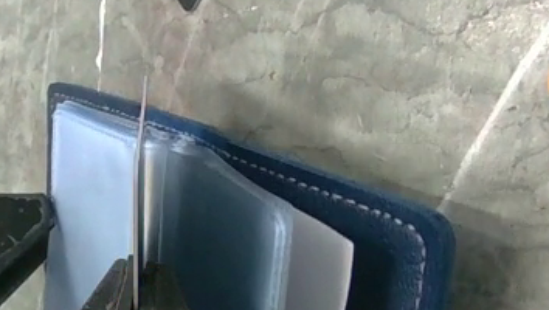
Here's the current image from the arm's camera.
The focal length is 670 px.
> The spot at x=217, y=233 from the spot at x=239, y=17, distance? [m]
0.049 m
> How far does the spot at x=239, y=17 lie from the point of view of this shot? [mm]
153 mm
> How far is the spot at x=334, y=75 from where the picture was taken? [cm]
13.3 cm
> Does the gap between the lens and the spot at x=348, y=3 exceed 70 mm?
Yes
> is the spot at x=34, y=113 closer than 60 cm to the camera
Yes
